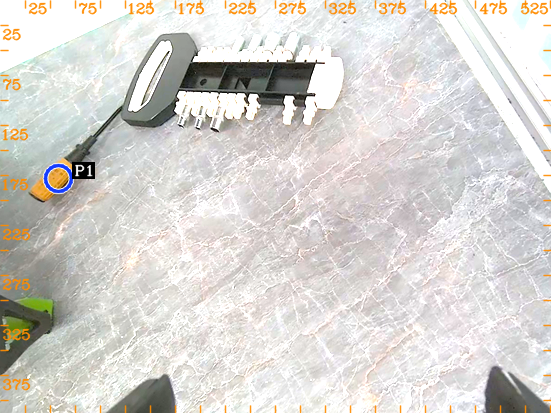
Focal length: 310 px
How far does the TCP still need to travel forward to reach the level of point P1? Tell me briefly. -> Roughly 0.303 metres ahead of the tips.
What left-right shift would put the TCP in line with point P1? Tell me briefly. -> 0.323 metres left to line up with point P1.
